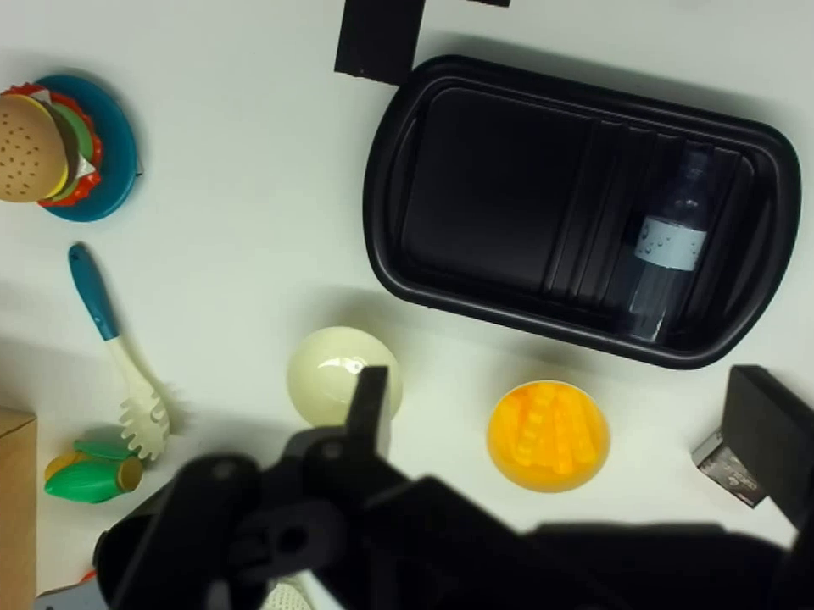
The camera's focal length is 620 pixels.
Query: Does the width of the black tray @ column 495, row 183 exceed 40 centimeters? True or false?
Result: false
